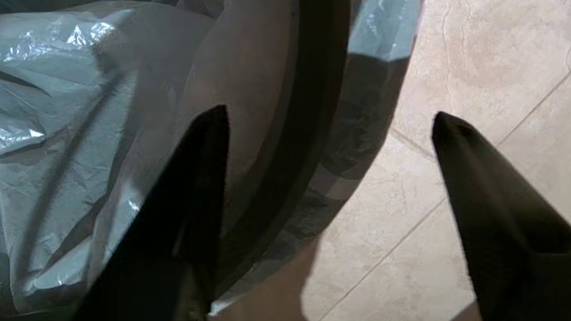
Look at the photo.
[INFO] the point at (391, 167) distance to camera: 49.4cm
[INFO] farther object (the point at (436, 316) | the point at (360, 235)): The point at (436, 316)
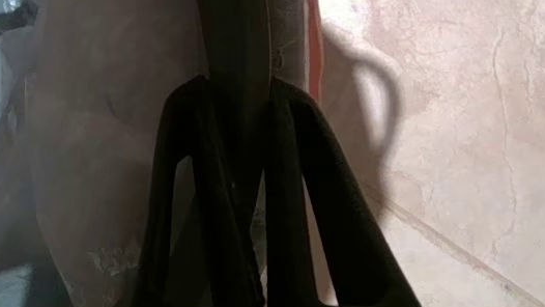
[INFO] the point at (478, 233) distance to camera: 48.3cm
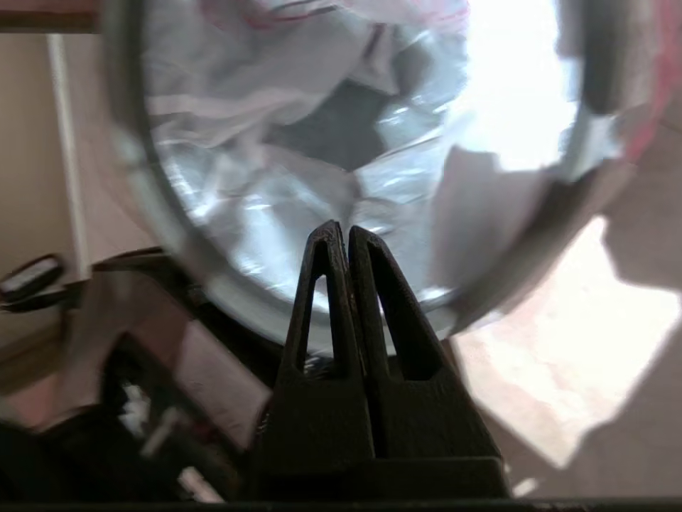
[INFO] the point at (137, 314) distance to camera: 43.4cm
